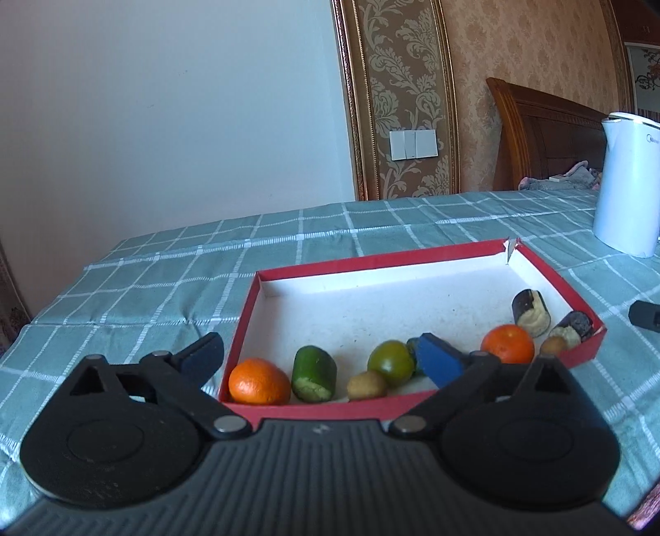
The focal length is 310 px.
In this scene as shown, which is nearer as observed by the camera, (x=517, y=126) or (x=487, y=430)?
(x=487, y=430)

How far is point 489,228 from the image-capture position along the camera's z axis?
1.503 ft

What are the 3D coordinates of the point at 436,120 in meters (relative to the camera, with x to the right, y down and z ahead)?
(0.371, -0.450, 0.860)

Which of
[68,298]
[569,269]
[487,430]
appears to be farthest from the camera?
[68,298]

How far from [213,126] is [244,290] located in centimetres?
58.1

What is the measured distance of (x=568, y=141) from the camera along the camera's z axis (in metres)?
1.042

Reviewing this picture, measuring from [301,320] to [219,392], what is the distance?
0.423 feet

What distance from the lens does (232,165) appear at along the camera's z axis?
0.799 meters

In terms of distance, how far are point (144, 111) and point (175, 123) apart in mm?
103

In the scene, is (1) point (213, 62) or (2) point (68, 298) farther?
(1) point (213, 62)

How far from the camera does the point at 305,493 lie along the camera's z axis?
4.1 centimetres

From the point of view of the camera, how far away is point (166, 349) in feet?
0.917

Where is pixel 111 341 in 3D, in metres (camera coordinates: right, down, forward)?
(-0.247, 0.095, 0.294)

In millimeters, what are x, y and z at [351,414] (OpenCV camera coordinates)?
(19, 95, 173)

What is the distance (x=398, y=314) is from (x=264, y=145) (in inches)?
26.31

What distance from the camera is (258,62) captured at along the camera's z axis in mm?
701

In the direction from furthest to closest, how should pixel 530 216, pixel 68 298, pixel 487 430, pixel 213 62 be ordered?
pixel 213 62 > pixel 530 216 > pixel 68 298 > pixel 487 430

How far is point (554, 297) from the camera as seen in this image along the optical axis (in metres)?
0.249

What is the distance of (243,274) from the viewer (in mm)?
417

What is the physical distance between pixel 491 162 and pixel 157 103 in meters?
1.188

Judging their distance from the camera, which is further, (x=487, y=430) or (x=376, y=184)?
(x=376, y=184)

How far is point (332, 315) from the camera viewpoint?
0.302 m

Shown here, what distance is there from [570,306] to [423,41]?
0.909 m
